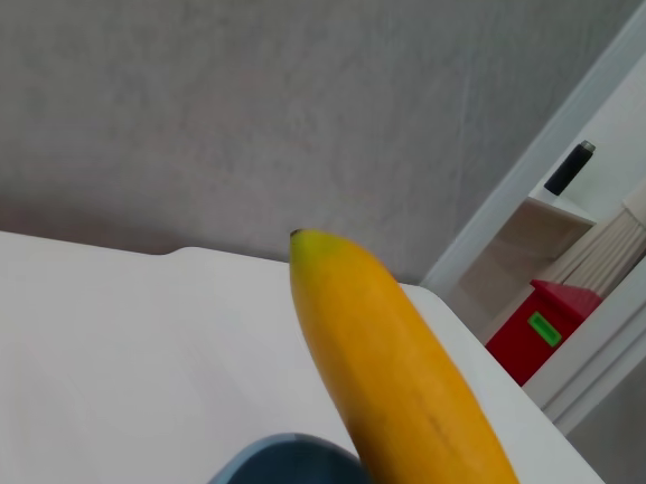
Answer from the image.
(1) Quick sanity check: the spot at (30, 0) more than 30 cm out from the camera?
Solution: Yes.
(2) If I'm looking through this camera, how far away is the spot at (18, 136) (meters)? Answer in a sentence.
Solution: In camera coordinates, the spot at (18, 136) has a depth of 0.465 m.
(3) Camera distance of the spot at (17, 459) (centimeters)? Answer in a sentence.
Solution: The distance from the camera to the spot at (17, 459) is 33.7 cm.
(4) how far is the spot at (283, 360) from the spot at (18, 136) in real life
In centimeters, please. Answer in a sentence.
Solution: The actual distance between the spot at (18, 136) and the spot at (283, 360) is close to 25.9 cm.
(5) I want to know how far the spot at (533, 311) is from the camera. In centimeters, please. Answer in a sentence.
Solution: Seen from the camera, the spot at (533, 311) lies at a depth of 192.4 cm.
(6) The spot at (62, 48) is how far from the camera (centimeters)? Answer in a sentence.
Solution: Relative to the camera, the spot at (62, 48) sits at a depth of 44.3 cm.
